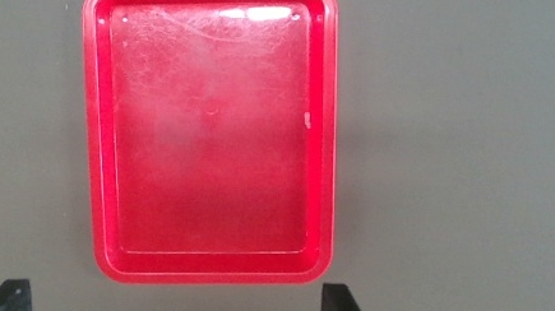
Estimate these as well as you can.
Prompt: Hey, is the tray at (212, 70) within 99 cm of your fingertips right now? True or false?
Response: True

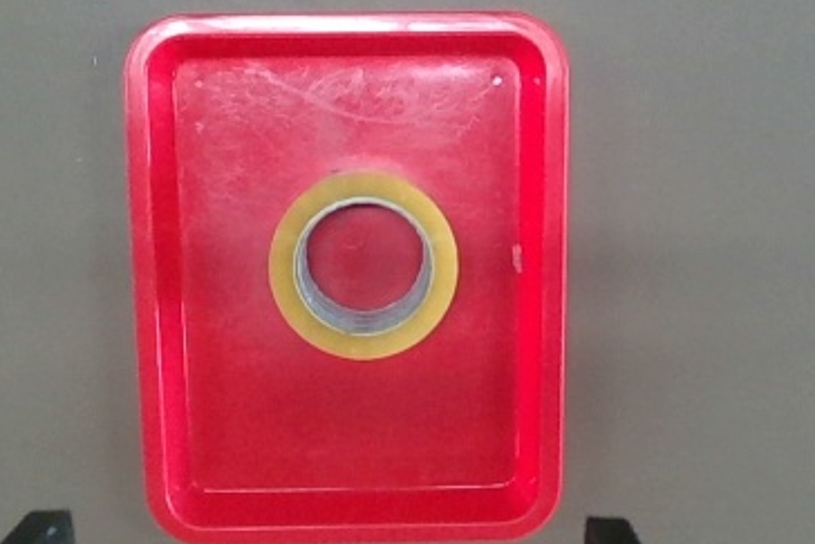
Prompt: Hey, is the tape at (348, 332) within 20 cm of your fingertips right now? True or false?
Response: False

